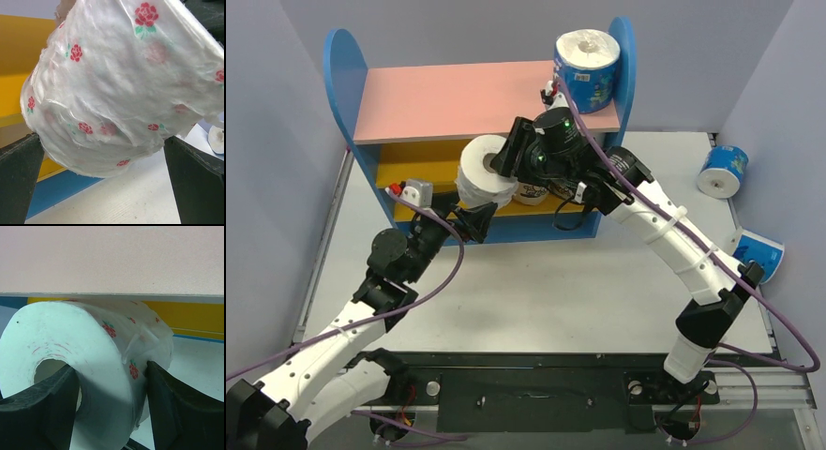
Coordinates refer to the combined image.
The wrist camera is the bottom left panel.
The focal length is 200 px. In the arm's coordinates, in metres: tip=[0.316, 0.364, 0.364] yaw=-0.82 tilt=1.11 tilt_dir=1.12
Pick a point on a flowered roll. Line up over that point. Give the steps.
Flowered roll: pixel (60, 338)
Spot straight below the gripper: (211, 361)
Offset right in the picture ~ -0.005 m
Offset up in the picture ~ 0.015 m
Picture right, in the arm's axes = (cos(yaw), sin(yaw)) = (cos(-0.82), sin(-0.82)) = (0.682, -0.731)
Picture up, in the arm's axes = (-sin(yaw), cos(yaw)) = (0.731, 0.682)
Move = offset right * picture right + offset up * picture up = -0.005 * (0.682, -0.731) + 0.015 * (0.731, 0.682) = (0.008, 0.014) m
New position = tip + move = (0.316, 0.364) + (0.008, 0.014) = (0.324, 0.378) m
Length of the move = sqrt(0.008**2 + 0.014**2) = 0.016 m
Lined up already (within 0.02 m)? 0.016 < 0.02, so yes
